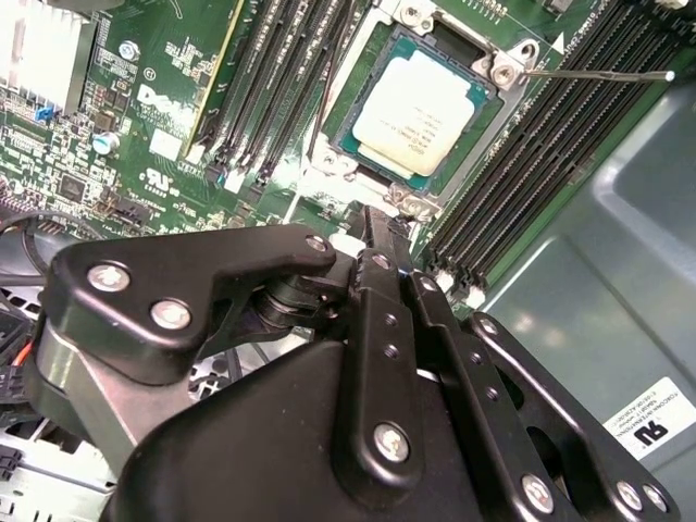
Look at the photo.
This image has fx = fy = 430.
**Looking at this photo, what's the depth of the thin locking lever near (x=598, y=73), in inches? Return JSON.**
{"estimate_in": 5.4}

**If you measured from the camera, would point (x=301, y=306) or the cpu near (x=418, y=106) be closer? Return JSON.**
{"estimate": "point (x=301, y=306)"}

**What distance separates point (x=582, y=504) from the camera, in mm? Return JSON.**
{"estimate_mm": 82}

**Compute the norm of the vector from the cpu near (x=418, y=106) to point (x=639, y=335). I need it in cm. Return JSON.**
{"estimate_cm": 12.3}

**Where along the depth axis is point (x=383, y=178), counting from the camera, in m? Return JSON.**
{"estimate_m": 0.206}

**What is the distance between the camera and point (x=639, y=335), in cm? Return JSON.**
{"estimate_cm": 15.0}

